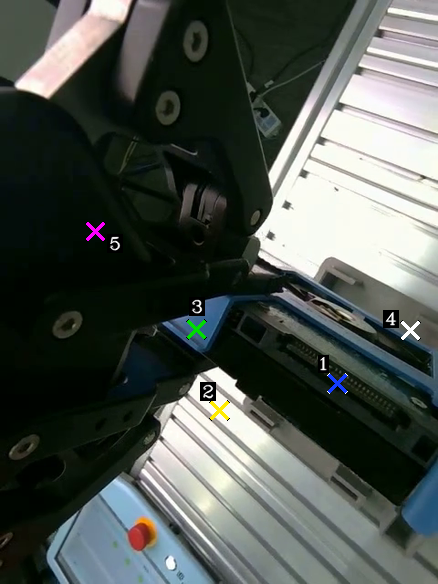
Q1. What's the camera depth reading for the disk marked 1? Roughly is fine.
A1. 0.10 m

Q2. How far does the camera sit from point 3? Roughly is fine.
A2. 0.12 m

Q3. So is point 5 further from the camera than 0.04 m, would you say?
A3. Yes

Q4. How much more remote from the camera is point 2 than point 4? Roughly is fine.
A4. 0.11 m

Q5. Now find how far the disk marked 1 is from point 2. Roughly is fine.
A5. 0.38 m

